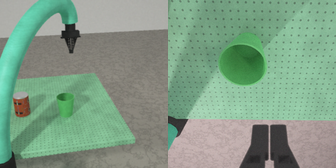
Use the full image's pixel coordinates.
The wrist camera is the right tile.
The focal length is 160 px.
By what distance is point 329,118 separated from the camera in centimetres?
48.8

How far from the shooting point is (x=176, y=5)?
343mm

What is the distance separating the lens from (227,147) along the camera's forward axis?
1.624 m

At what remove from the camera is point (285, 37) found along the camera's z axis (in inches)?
14.09

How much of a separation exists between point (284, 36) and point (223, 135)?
1340mm

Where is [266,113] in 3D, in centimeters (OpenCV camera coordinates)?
(4.5, 9.1, 49.6)

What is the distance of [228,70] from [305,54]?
184mm

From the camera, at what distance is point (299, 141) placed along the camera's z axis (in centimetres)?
150.6

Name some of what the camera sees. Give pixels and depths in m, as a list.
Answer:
- cup (243, 60): 0.378 m

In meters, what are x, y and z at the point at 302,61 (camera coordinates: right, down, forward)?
(0.123, -0.054, 0.388)

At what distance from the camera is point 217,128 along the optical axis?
4.827 feet

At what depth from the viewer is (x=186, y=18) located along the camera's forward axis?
0.356 meters

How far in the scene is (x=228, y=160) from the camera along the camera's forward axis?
175.6 cm
